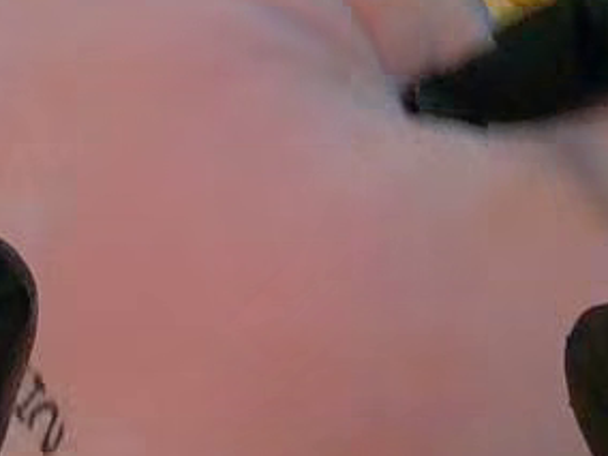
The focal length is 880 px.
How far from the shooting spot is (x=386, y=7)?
11.20 inches

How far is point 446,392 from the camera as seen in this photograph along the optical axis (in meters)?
0.190

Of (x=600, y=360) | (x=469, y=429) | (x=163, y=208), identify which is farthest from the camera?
(x=163, y=208)

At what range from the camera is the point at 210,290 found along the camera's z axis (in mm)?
209

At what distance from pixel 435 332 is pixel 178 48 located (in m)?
0.117

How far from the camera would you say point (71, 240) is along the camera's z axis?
0.229m

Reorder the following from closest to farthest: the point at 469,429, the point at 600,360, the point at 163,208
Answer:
the point at 600,360
the point at 469,429
the point at 163,208

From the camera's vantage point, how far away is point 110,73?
0.842ft

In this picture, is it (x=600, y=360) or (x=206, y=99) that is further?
(x=206, y=99)

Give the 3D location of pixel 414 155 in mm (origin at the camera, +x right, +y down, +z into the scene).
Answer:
(27, -18, 220)

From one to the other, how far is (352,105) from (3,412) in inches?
6.47

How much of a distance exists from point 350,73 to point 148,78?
59 mm

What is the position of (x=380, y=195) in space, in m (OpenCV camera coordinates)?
(0.018, -0.007, 0.211)

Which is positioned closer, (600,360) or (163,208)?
(600,360)

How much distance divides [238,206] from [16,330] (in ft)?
0.422

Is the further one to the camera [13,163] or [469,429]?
[13,163]

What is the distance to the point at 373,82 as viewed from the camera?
0.849 feet

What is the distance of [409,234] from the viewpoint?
0.205 m

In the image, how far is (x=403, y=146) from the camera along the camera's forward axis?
22.3 centimetres

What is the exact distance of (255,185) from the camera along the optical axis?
22.1 cm

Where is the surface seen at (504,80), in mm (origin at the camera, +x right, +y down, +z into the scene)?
(53, -39, 240)

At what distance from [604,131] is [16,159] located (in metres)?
0.164

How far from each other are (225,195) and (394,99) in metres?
0.063
